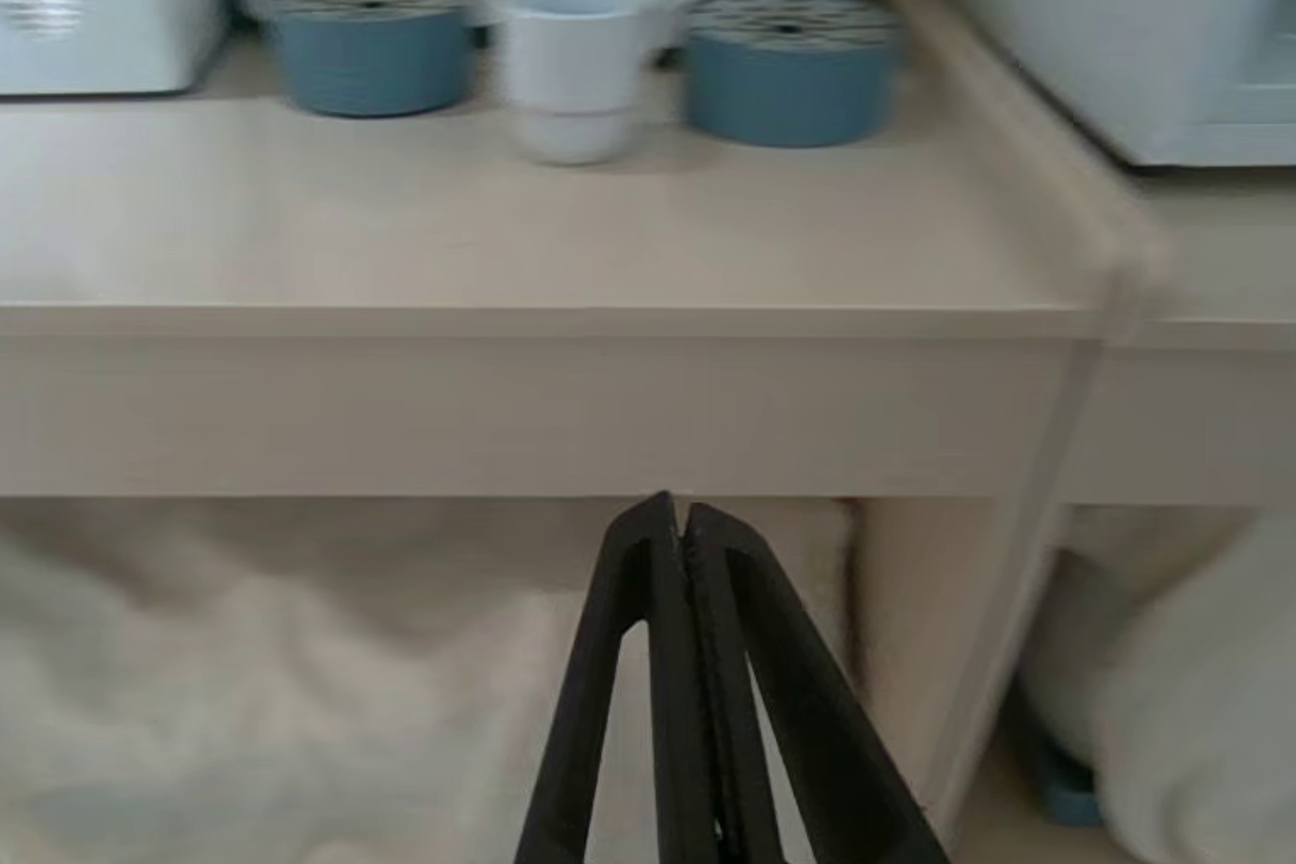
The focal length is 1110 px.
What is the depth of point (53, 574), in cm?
77.4
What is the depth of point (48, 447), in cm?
50.1
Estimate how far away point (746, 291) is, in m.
0.467
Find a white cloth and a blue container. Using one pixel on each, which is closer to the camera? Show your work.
White cloth: at (218, 691), depth ≈ 75.5 cm
Blue container: at (369, 29), depth ≈ 59.3 cm
Compare the depths: 59.3 < 75.5
Closer to the camera: blue container
